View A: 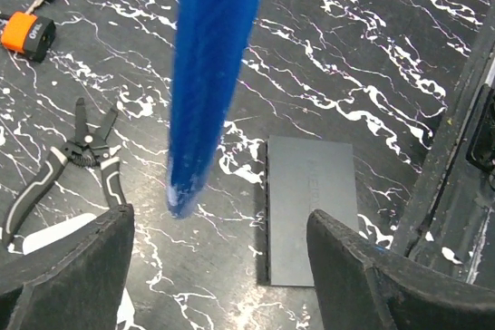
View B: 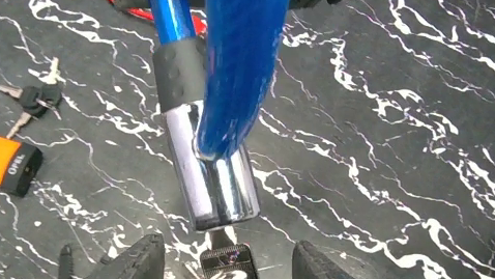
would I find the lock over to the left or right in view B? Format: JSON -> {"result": "left"}
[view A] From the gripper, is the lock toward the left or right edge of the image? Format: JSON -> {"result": "left"}
